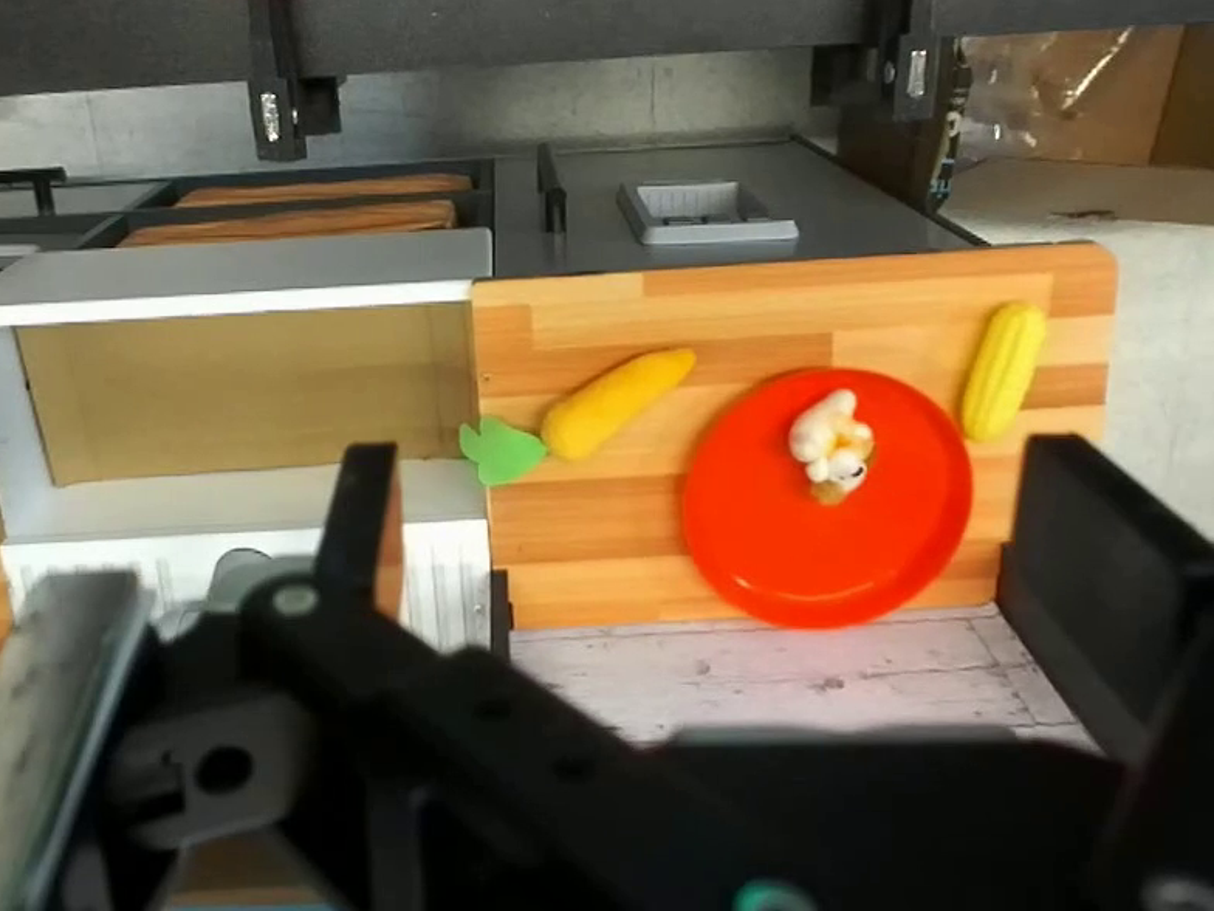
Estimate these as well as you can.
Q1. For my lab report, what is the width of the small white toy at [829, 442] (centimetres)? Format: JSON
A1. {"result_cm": 4.5}

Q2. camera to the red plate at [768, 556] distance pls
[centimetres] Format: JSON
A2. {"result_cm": 75.5}

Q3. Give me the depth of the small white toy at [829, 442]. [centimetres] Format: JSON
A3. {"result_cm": 68.0}

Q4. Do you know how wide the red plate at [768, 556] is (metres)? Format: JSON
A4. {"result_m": 0.182}

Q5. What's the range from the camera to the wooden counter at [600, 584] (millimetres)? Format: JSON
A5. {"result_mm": 774}

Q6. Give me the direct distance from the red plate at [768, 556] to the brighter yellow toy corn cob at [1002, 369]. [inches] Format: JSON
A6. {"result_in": 7.5}

